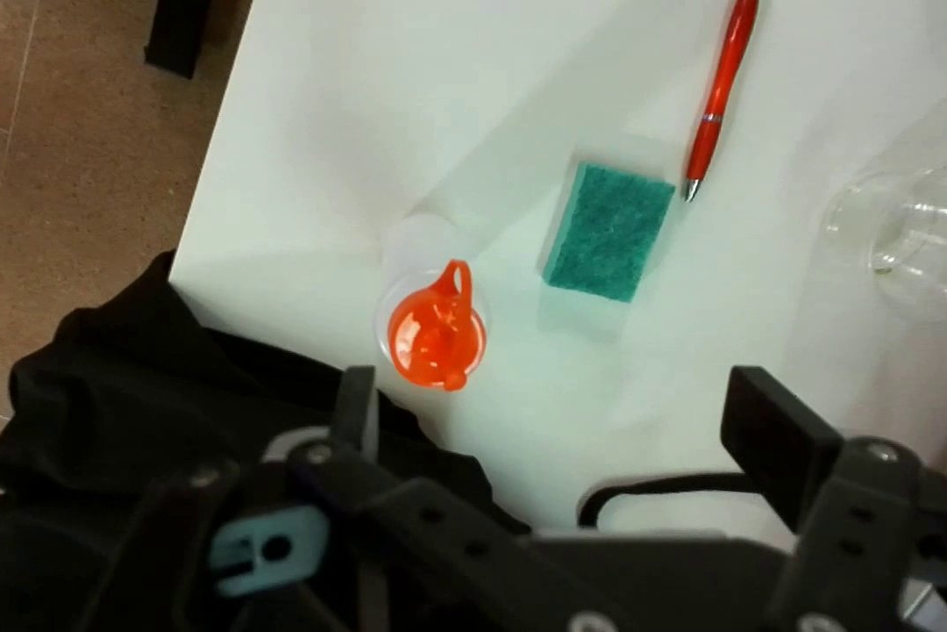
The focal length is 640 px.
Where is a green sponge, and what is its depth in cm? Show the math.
Pixel: (615, 211)
Edges: (588, 293), (628, 173)
Apparent size = sqrt((628 - 588)^2 + (293 - 173)^2) = 126 px
Physical size: about 8.1 cm
Distance = focal length * physical size / apparent size = 640 * 8.1 / 126 = 41.1 cm
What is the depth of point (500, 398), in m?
0.47
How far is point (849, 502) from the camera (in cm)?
9.4
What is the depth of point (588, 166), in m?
0.41
